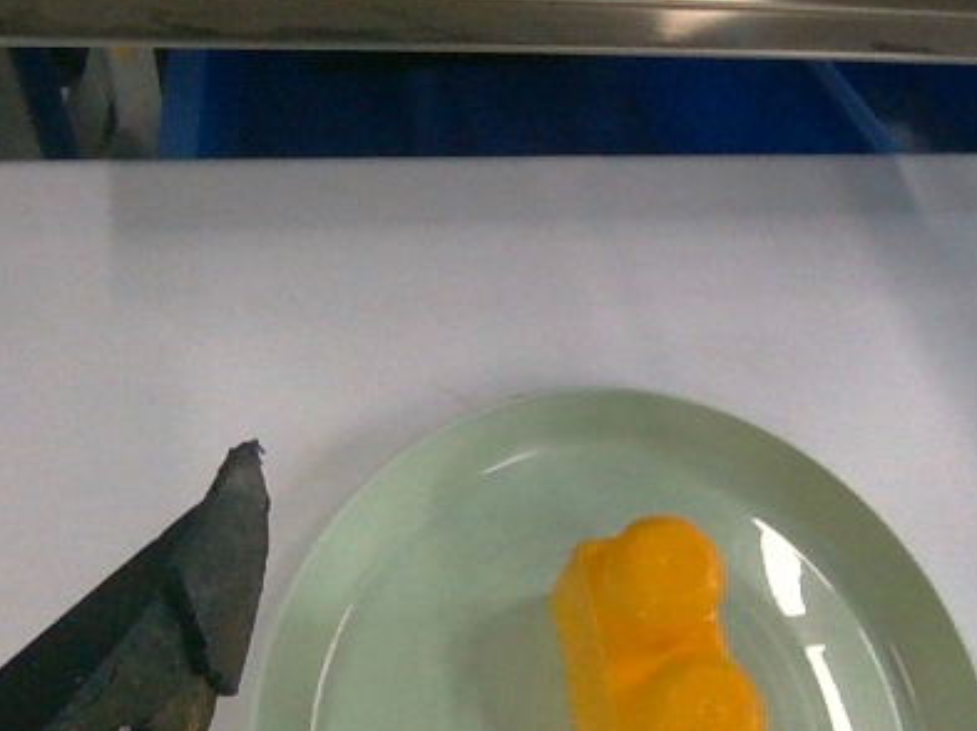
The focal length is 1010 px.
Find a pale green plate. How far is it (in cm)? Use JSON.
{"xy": [408, 685], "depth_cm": 24.6}
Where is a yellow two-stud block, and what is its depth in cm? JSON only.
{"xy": [662, 704], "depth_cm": 20.4}
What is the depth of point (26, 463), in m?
0.268
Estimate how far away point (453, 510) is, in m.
0.274
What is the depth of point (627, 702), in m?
0.212
